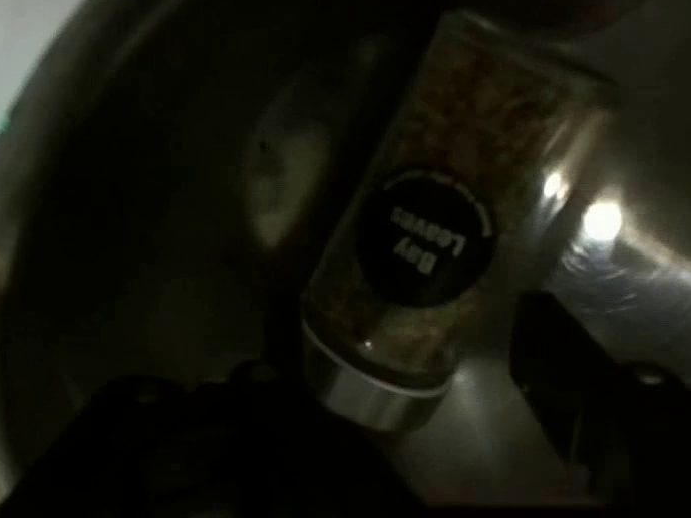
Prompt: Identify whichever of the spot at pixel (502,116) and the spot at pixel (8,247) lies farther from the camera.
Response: Comparing the spot at pixel (502,116) with the spot at pixel (8,247), the object at greater depth is the spot at pixel (502,116).

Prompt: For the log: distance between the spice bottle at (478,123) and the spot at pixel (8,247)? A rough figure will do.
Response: As the crow flies, the spice bottle at (478,123) to the spot at pixel (8,247) is 10 centimetres.

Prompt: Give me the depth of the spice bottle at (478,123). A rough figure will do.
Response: The spice bottle at (478,123) has a depth from the camera of 16 centimetres.

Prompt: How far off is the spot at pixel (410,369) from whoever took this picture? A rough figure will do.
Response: Relative to the camera, the spot at pixel (410,369) sits at a depth of 16 centimetres.

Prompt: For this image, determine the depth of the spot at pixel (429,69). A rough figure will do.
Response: Measured from the camera, the spot at pixel (429,69) is 16 centimetres away.

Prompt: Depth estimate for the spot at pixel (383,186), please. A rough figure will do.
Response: In camera coordinates, the spot at pixel (383,186) has a depth of 16 centimetres.

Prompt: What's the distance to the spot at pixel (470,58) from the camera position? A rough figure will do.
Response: The z-distance from the camera to the spot at pixel (470,58) is 15 centimetres.

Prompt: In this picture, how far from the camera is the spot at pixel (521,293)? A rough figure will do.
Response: In this image, the depth of the spot at pixel (521,293) is roughly 17 centimetres.

